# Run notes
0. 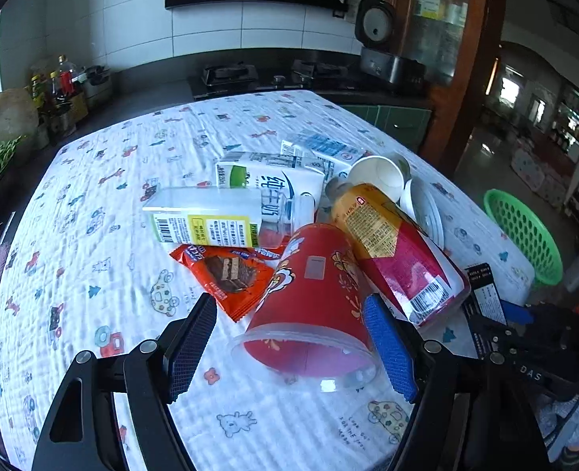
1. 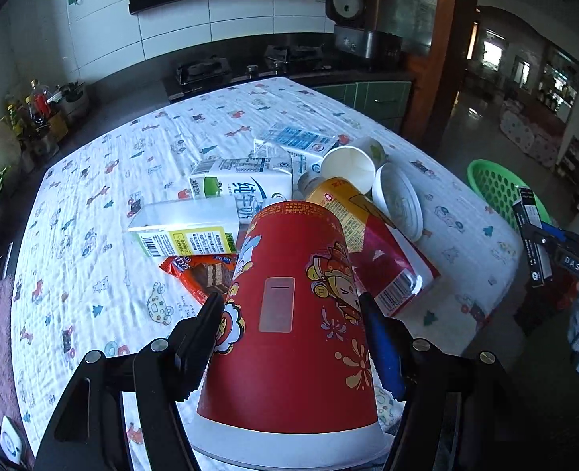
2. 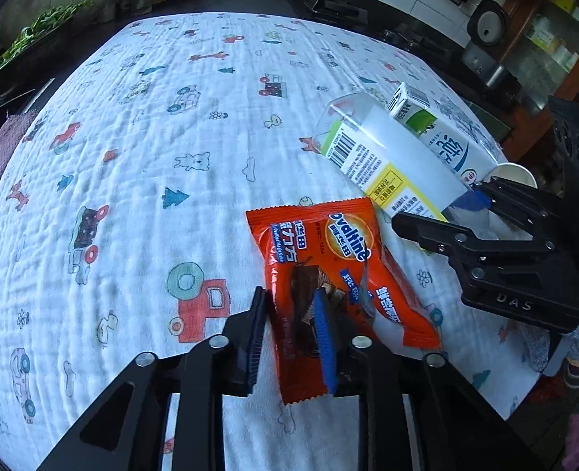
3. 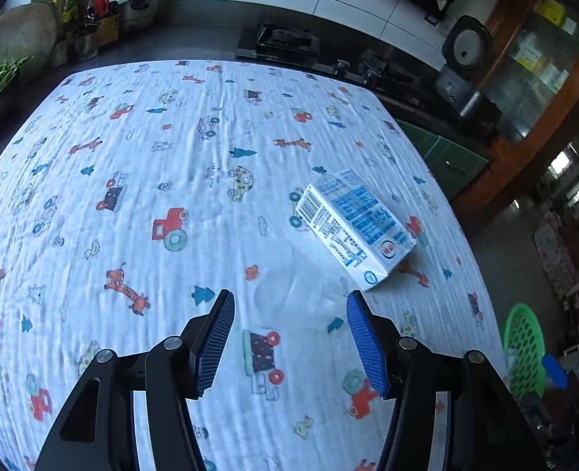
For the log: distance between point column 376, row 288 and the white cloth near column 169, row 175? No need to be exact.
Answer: From point column 376, row 288 to the white cloth near column 169, row 175 it is 24 cm.
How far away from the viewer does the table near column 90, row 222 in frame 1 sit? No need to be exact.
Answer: The depth of the table near column 90, row 222 in frame 1 is 29 cm.
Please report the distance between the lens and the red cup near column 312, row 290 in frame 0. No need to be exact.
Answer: The distance between the lens and the red cup near column 312, row 290 in frame 0 is 14 cm.
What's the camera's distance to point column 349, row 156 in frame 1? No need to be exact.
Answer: From where the picture was taken, point column 349, row 156 in frame 1 is about 28 cm away.
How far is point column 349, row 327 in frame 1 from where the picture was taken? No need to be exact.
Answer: The z-distance from the camera to point column 349, row 327 in frame 1 is 9 cm.
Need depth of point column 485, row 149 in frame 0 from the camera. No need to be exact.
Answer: From where the picture was taken, point column 485, row 149 in frame 0 is about 289 cm away.
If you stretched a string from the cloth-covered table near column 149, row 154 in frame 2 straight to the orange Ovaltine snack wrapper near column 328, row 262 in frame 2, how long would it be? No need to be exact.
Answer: Between the cloth-covered table near column 149, row 154 in frame 2 and the orange Ovaltine snack wrapper near column 328, row 262 in frame 2, the distance is 15 cm.
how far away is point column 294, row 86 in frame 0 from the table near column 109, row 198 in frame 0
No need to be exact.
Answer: The real-world distance between the table near column 109, row 198 in frame 0 and point column 294, row 86 in frame 0 is approximately 75 cm.
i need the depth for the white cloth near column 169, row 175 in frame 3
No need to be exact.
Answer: The white cloth near column 169, row 175 in frame 3 appears at a camera distance of 24 cm.
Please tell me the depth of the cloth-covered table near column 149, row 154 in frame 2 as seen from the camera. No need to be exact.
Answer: The distance between the camera and the cloth-covered table near column 149, row 154 in frame 2 comes out to 16 cm.
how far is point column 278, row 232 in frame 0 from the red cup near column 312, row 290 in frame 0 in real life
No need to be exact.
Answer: The straight-line distance between the red cup near column 312, row 290 in frame 0 and point column 278, row 232 in frame 0 is 10 cm.
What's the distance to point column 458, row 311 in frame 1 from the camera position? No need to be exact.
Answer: Point column 458, row 311 in frame 1 is at a depth of 21 cm.
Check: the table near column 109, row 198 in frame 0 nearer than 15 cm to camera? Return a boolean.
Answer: False
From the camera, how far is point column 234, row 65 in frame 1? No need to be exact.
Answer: Point column 234, row 65 in frame 1 lies at roughly 86 cm from the camera.
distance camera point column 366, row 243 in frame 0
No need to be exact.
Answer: The camera is separated from point column 366, row 243 in frame 0 by 20 cm.
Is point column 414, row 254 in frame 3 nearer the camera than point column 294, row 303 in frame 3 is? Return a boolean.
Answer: False
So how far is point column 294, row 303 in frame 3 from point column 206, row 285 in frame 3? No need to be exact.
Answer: Point column 206, row 285 in frame 3 lies at a distance from point column 294, row 303 in frame 3 of about 7 cm.
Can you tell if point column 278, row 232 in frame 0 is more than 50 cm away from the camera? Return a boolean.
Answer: False
